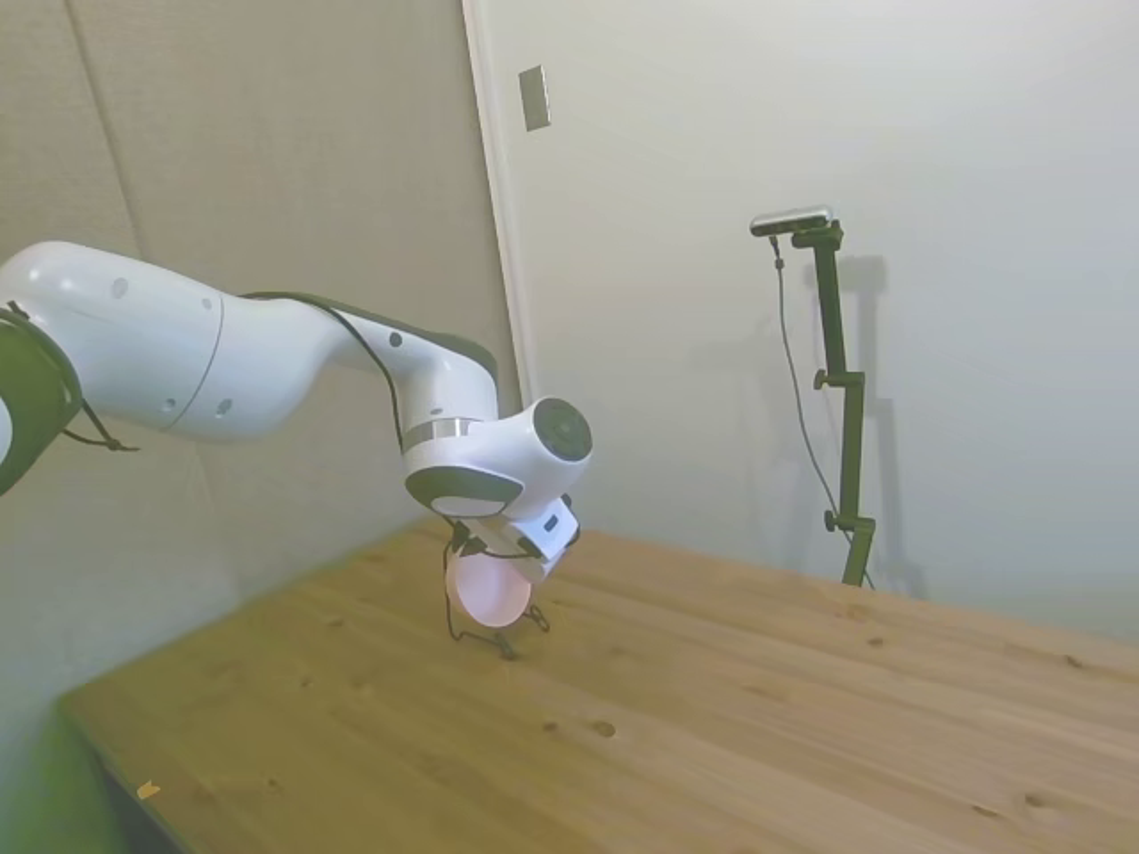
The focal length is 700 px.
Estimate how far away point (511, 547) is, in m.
0.818
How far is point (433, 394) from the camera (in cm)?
66.7
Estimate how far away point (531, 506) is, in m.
0.720
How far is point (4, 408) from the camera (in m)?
0.346
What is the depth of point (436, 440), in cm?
64.3
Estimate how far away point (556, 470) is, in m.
0.659
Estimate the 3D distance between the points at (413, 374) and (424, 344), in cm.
3.3
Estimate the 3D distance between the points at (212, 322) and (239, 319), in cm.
2.2
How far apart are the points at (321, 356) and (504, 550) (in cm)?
36.5
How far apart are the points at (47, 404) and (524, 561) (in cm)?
53.2
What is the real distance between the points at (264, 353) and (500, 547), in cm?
41.4
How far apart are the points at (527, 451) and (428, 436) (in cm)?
9.3
